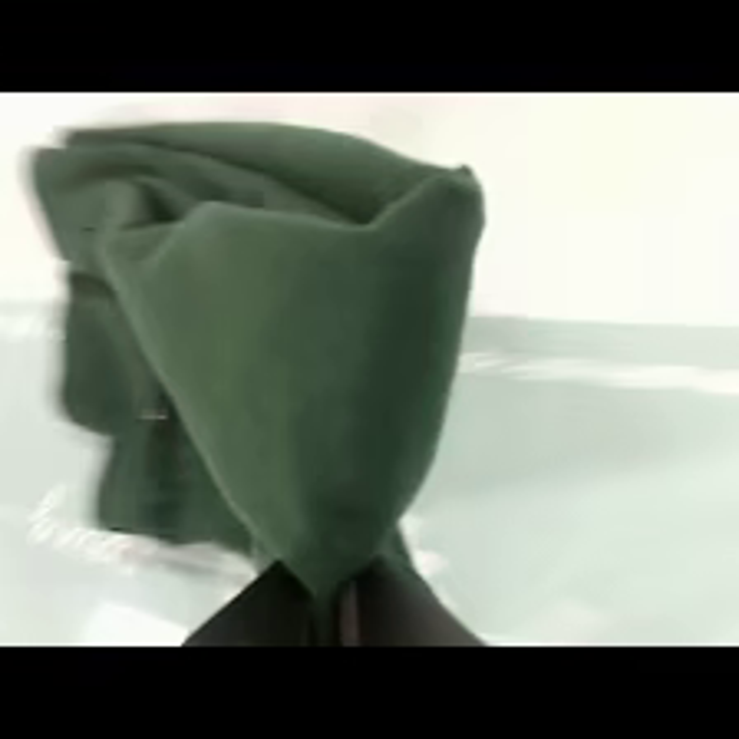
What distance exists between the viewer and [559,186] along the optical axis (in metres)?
0.277

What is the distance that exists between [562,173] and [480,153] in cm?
3.4

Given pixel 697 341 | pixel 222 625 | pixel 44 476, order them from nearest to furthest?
1. pixel 222 625
2. pixel 697 341
3. pixel 44 476

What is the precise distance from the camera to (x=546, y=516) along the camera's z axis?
0.998 feet

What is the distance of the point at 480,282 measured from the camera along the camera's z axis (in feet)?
0.987

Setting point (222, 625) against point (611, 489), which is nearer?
point (222, 625)

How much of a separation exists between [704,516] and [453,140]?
169 millimetres

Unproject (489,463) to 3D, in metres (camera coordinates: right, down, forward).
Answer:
(0.070, 0.022, 0.313)

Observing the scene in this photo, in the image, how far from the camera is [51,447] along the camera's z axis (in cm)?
46.0

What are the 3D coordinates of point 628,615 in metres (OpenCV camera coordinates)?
(0.120, 0.080, 0.295)

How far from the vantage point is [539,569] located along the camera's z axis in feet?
1.018

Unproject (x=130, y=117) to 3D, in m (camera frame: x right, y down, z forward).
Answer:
(-0.097, -0.149, 0.385)

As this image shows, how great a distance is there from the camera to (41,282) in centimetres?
44.3

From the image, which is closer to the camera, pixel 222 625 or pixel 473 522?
pixel 222 625

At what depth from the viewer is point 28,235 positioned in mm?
441

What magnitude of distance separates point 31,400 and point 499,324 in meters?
0.300

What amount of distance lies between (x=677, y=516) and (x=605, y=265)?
0.095 meters

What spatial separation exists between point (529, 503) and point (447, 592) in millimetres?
58

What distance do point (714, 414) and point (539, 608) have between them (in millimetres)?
106

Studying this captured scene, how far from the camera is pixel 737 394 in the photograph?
25.8 centimetres

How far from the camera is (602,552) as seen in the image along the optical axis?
29.5cm

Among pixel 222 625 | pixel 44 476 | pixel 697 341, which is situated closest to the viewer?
pixel 222 625

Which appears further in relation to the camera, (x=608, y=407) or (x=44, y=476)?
(x=44, y=476)
